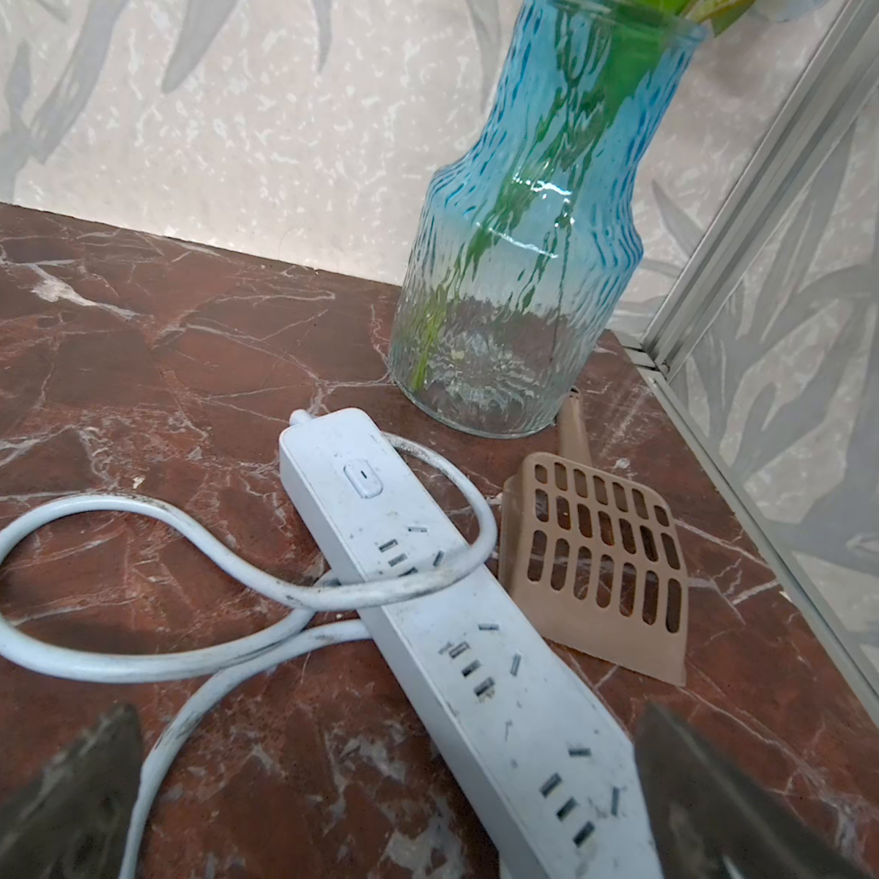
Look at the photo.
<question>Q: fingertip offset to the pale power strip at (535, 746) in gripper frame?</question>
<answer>46 millimeters right, then 58 millimeters down, then 35 millimeters forward</answer>
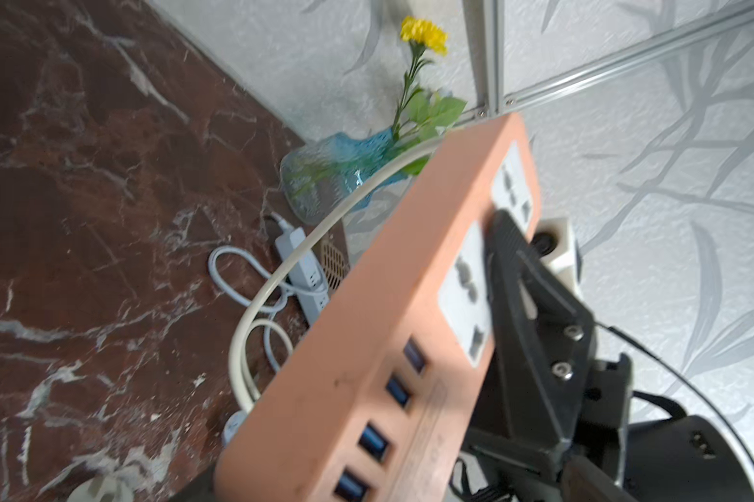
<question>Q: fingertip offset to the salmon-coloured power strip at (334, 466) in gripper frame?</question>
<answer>13 millimeters left, then 30 millimeters up, then 20 millimeters back</answer>
